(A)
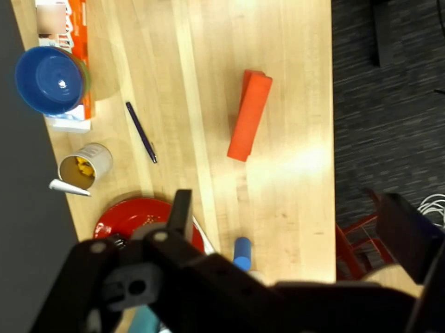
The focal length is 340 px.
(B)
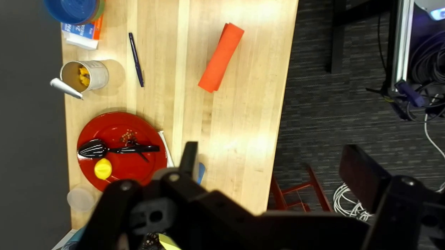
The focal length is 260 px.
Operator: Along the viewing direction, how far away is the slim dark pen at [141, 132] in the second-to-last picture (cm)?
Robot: Roughly 71.2 cm.
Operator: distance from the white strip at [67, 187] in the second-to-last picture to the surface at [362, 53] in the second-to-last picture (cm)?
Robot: About 143.1 cm apart.
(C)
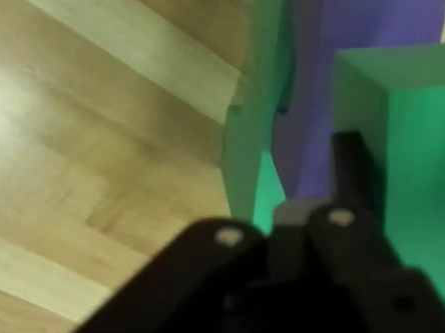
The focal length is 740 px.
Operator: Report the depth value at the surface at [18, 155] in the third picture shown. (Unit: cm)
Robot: The surface at [18, 155] in the third picture shown sits about 34.2 cm away.
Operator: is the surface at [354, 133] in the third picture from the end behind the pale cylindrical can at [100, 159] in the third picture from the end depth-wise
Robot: Yes.
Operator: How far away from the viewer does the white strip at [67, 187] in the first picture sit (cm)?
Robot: The camera is 66.1 cm from the white strip at [67, 187] in the first picture.
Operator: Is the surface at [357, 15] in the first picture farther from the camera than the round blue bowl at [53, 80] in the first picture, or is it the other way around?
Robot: Farther: the surface at [357, 15] in the first picture
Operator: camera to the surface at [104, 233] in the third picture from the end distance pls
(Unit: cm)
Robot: It's about 78.3 cm away.
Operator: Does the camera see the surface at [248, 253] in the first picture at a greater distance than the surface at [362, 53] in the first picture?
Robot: No.
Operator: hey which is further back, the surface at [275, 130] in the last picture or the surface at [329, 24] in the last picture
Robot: The surface at [275, 130] in the last picture is further away.
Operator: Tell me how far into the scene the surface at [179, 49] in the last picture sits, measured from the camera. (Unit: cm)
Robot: I'd say 32.1 cm.
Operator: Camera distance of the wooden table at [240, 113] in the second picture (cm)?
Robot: Roughly 69.8 cm.
